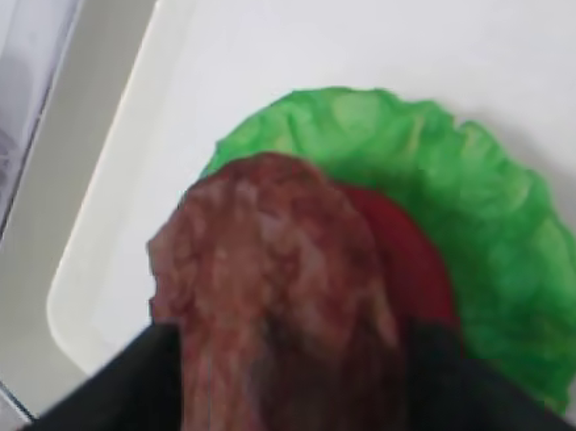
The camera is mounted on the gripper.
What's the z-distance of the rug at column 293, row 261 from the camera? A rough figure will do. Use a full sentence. I can't find the rug in this picture.
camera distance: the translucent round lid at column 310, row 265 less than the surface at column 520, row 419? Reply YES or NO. I can't answer that: there isn't a translucent round lid in the photo.
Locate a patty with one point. column 278, row 398
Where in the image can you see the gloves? The camera can't see the gloves from here.
